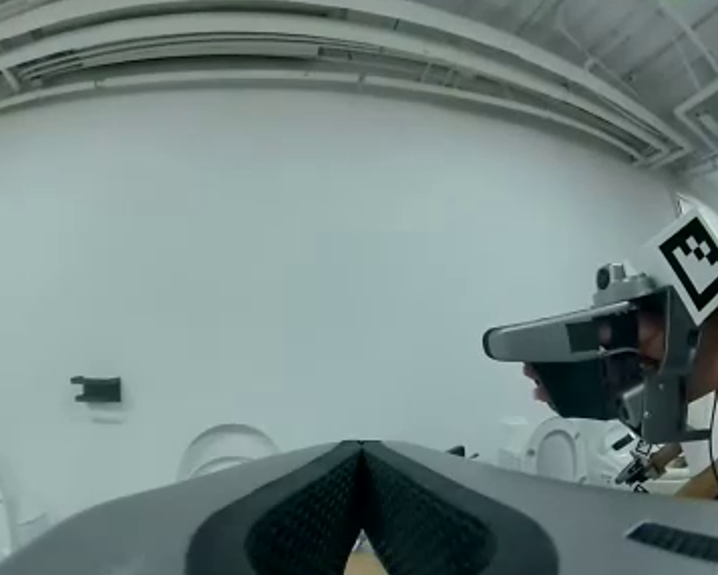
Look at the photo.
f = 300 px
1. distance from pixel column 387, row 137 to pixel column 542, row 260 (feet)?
3 feet
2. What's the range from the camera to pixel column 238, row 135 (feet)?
4 feet
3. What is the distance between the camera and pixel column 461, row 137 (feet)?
5 feet
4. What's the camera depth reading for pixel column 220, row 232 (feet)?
4 feet
